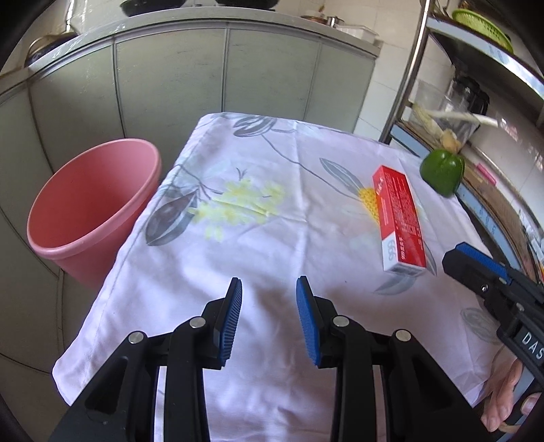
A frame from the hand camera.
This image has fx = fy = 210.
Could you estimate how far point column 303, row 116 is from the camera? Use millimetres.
Maybe 883 mm.
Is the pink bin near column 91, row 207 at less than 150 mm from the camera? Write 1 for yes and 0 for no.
0
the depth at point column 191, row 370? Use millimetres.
I'd say 52 mm.
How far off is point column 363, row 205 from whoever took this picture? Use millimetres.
It's roughly 239 mm from the lens.
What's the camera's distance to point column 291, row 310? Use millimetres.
145 mm.
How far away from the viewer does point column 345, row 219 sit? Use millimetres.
The camera is 217 mm from point column 345, row 219.
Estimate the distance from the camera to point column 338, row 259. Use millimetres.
Looks like 181 mm.
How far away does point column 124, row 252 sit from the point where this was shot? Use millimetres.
Point column 124, row 252 sits about 141 mm away.
